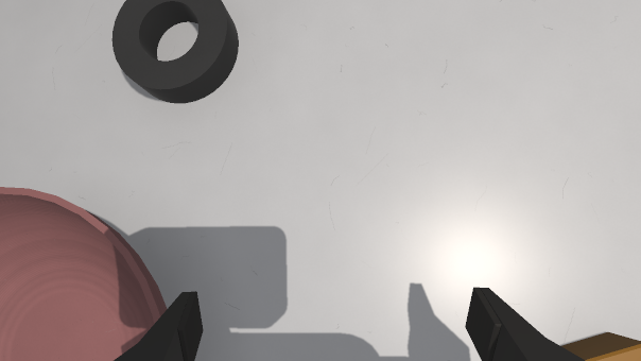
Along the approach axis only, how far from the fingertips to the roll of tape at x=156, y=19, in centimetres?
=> 13.4 centimetres
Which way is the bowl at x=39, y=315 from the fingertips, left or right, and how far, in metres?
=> 0.148 metres left
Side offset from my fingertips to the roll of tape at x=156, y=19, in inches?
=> 3.4 inches left
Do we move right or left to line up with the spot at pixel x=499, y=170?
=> Right
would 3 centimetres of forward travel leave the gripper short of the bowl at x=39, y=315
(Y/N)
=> Y
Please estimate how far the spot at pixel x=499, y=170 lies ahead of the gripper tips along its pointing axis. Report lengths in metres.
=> 0.073 metres
